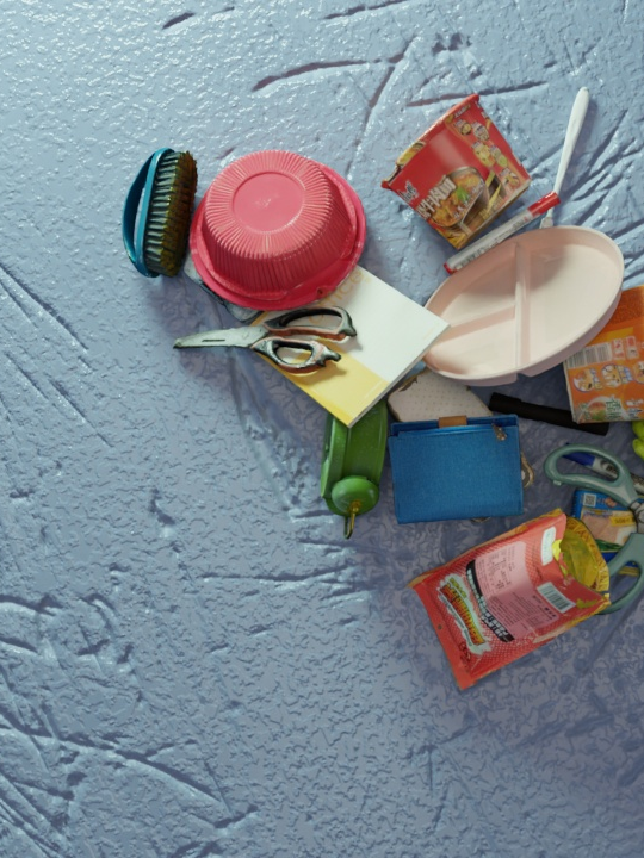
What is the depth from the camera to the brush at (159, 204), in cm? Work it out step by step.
Opposite edges: (166, 148), (149, 277)
Actual span across the view: about 14.2 cm
Apparent span = sqrt((166 - 149)^2 + (277 - 148)^2) = 130 px
Focal length: about 1090 px
Distance from the camera = focal length * actual span / apparent span = 1090 * 14.2 / 130 = 119.1 cm
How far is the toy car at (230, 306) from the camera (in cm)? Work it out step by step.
Opposite edges: (184, 261), (253, 320)
Actual span across the view: about 9.9 cm
Apparent span = sqrt((253 - 184)^2 + (320 - 261)^2) = 91 px
Distance from the camera = focal length * actual span / apparent span = 1090 * 9.9 / 91 = 118.6 cm
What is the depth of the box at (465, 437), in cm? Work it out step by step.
Opposite edges: (428, 369), (427, 522)
Actual span across the view: about 16.3 cm
Apparent span = sqrt((428 - 427)^2 + (522 - 369)^2) = 153 px
Distance from the camera = focal length * actual span / apparent span = 1090 * 16.3 / 153 = 116.1 cm
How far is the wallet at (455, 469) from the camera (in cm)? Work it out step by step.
Opposite edges: (389, 465), (522, 465)
Actual span across the view: about 13.4 cm
Apparent span = 522 - 389 = 133 px
Distance from the camera = focal length * actual span / apparent span = 1090 * 13.4 / 133 = 109.8 cm
